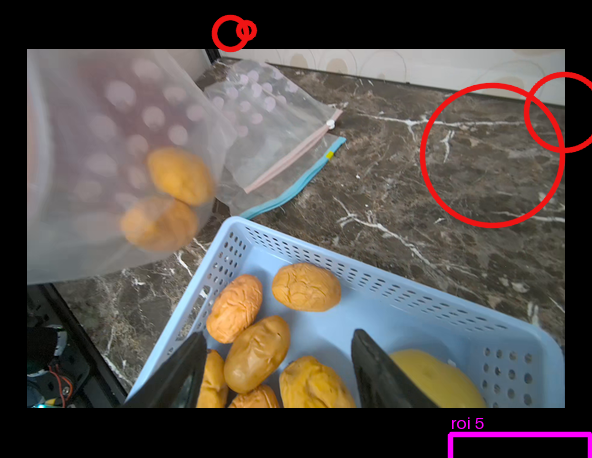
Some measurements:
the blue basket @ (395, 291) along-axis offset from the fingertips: 0.111 m
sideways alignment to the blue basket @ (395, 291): 0.132 m to the right
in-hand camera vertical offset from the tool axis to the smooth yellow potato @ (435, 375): 0.117 m down
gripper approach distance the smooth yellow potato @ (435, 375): 0.052 m
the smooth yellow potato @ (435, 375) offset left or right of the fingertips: 0.151 m to the right
